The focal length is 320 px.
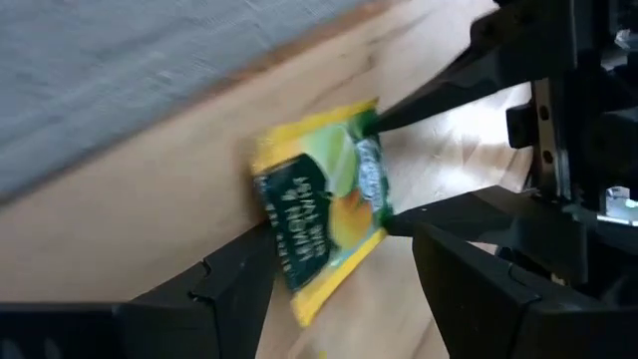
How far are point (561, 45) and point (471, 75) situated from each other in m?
0.03

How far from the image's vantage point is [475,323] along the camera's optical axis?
0.240ft

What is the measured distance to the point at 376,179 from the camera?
14.2cm

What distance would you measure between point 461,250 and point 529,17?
0.10 meters

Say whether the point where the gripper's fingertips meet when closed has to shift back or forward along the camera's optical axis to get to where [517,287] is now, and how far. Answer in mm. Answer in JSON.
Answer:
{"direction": "back", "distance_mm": 45}

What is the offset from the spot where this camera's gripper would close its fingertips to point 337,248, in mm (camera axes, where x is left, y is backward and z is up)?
(4, -17, -7)

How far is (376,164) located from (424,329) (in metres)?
0.14

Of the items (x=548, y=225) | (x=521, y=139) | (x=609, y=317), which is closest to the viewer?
(x=609, y=317)

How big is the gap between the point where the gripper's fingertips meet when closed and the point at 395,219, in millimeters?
48

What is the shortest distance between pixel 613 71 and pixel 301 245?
0.14 meters

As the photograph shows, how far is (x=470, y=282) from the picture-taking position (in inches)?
2.92

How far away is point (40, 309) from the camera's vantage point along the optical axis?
0.03 metres

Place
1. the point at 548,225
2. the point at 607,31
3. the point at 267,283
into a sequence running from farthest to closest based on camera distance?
the point at 548,225 > the point at 607,31 > the point at 267,283

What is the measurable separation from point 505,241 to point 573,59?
0.08m

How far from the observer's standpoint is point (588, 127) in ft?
0.43

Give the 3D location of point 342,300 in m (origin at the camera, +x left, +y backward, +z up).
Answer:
(-0.010, -0.144, -0.053)

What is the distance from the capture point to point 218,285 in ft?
0.21

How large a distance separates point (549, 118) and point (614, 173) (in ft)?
0.11

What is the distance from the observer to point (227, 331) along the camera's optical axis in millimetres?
65

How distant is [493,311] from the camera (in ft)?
0.22

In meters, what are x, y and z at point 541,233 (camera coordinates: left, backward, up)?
(-0.096, -0.139, -0.022)

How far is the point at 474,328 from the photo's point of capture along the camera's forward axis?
0.242 feet

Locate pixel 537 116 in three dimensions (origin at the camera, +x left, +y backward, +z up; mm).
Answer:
(-103, -152, 32)

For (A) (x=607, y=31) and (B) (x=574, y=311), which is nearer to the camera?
(B) (x=574, y=311)

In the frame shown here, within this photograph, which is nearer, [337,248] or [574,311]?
[574,311]

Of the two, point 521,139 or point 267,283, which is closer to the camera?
point 267,283

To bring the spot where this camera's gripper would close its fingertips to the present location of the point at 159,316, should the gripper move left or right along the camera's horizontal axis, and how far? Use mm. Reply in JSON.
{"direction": "left", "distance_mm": 31}
